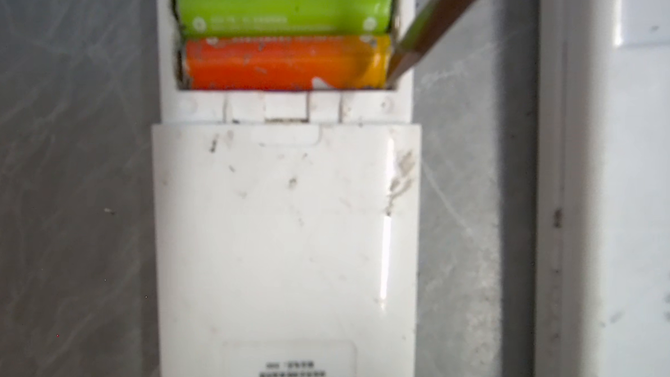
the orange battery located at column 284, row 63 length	0.041 m
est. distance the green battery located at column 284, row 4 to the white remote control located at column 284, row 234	0.043 m
